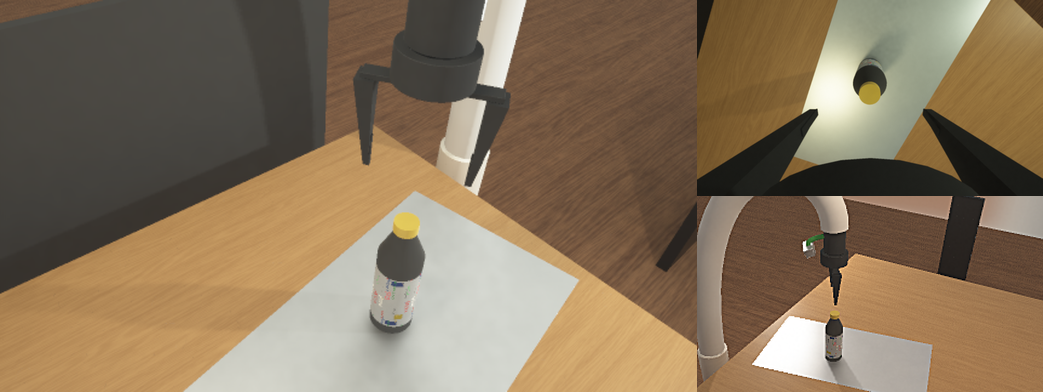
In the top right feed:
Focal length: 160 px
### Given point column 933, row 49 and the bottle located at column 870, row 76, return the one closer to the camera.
the bottle located at column 870, row 76

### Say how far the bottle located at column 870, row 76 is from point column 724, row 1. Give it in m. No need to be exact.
about 0.36 metres

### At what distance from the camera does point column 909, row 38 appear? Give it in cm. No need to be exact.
about 36 centimetres

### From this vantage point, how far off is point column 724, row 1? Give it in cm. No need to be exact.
about 34 centimetres

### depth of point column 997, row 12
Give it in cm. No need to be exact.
about 34 centimetres

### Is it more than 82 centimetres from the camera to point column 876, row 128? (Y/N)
N

